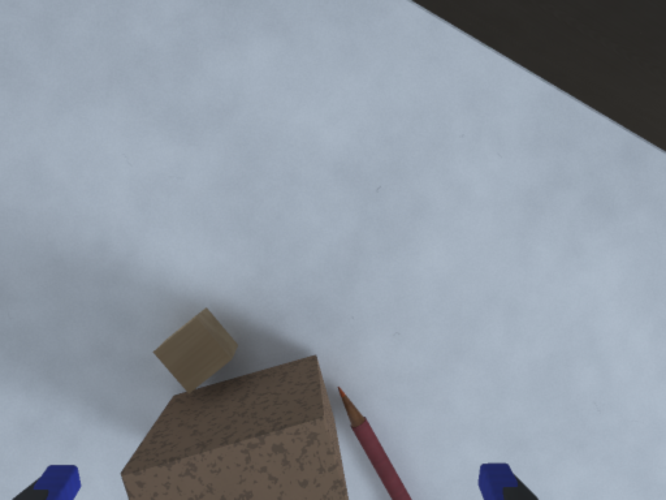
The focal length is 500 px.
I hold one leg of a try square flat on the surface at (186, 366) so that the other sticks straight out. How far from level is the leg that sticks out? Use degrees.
90 deg
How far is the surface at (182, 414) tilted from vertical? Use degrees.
0 deg
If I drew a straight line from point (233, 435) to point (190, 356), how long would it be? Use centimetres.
5 centimeters
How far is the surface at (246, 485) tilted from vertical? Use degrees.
90 deg
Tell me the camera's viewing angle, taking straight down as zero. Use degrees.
6 deg
